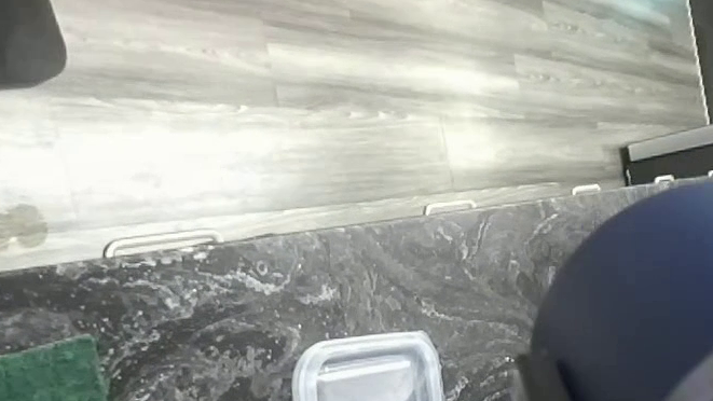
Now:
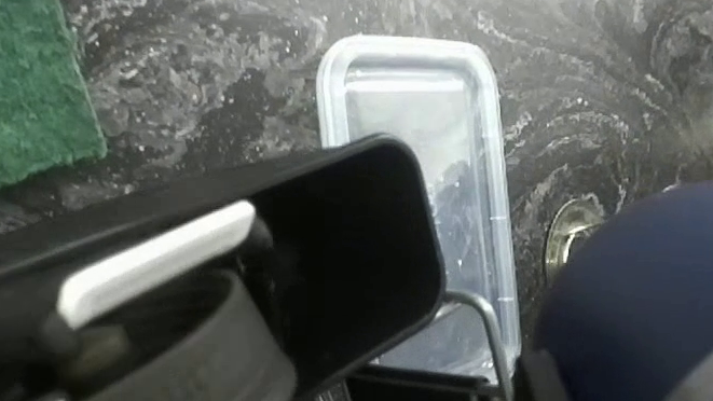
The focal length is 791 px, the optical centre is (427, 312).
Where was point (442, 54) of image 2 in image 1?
[395, 343]
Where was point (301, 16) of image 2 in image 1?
[280, 328]
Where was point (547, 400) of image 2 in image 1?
on the gripper
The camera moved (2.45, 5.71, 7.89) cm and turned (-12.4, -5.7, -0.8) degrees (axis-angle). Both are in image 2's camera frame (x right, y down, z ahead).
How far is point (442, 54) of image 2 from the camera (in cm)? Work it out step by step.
Same point in image 1: (395, 343)
Lens distortion: small
Without the rotation = (395, 343) rotated by (12.4, 5.7, 0.8) degrees = (475, 170)
Parallax in y = 170 − 54 = 116 px
Pixels from centre = 170 − 312 = -142 px
Depth = (focal length × move down − pixels from centre × move ahead) ÷ parallax = (791 × 5.71 − (-142) × 7.89) ÷ 116 = (4516.61 − (-1120.38)) ÷ 116 = 5636.99 ÷ 116 = 48.6 cm
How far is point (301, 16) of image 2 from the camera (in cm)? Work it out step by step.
Same point in image 1: (280, 328)
Lens distortion: small
Without the rotation = (280, 328) rotated by (12.4, 5.7, 0.8) degrees = (359, 154)
Parallax in y = 154 − 16 = 138 px
Pixels from centre = 154 − 312 = -158 px
Depth = (focal length × move down − pixels from centre × move ahead) ÷ parallax = (791 × 5.71 − (-158) × 7.89) ÷ 138 = (4516.61 − (-1246.62)) ÷ 138 = 5763.23 ÷ 138 = 41.8 cm
